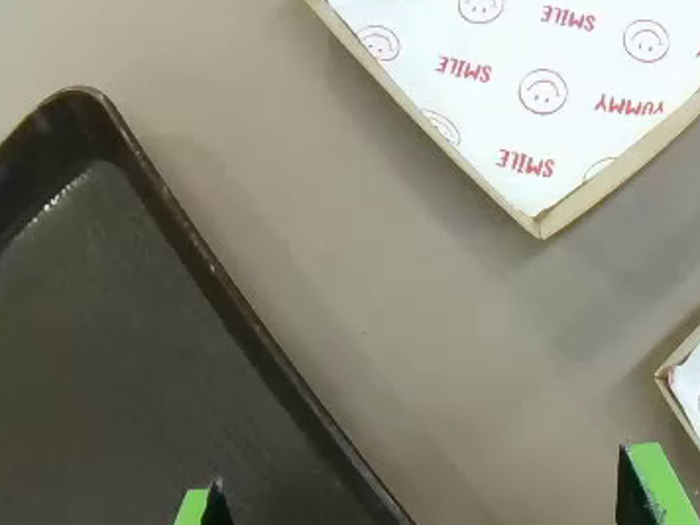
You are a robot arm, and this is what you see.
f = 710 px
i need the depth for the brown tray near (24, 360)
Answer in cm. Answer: 28 cm
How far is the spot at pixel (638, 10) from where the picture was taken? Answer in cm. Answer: 24 cm
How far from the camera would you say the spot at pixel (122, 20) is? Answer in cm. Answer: 30 cm
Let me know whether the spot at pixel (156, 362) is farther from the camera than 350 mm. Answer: nope
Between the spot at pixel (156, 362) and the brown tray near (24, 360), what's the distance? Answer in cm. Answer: 7 cm
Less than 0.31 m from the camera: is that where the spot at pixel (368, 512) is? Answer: yep
